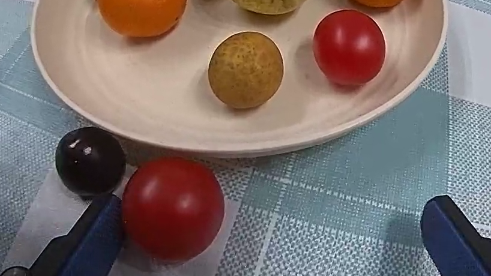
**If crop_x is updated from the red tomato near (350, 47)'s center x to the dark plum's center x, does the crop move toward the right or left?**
left

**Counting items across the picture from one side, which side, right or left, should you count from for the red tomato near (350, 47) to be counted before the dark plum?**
right

